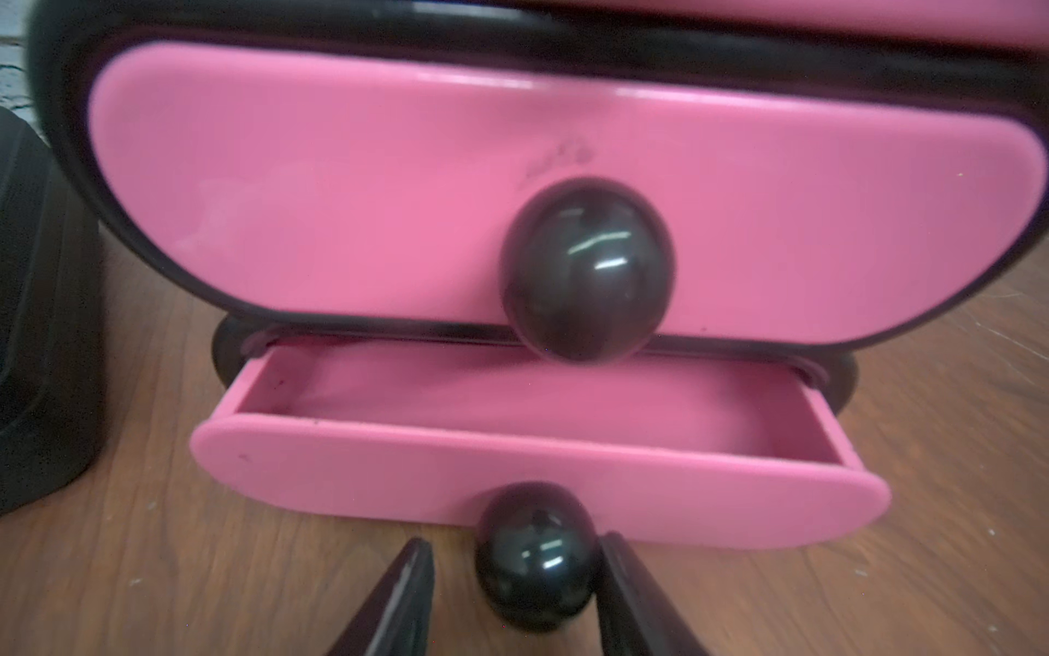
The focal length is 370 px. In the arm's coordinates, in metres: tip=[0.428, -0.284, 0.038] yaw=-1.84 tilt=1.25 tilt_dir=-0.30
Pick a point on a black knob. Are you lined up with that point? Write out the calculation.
Black knob: pixel (588, 253)
Spot straight below the gripper: (517, 543)
Gap right in the picture ≈ 0.006 m
Gap up in the picture ≈ 0.021 m
Picture right, in the arm's axes = (cos(yaw), sin(yaw)) = (cos(-1.84), sin(-1.84)) = (-0.266, -0.964)
Picture up, in the arm's axes = (-sin(yaw), cos(yaw)) = (0.964, -0.266)
Move = gap right * picture right + gap up * picture up = 0.006 * (-0.266, -0.964) + 0.021 * (0.964, -0.266) = (0.019, -0.011) m
Target = tip + move = (0.428, -0.284) + (0.019, -0.011) = (0.447, -0.295) m
Length of the move = sqrt(0.019^2 + (-0.011)^2) = 0.022 m
Lined up (within 0.02 m)? 0.022 >= 0.02, so no
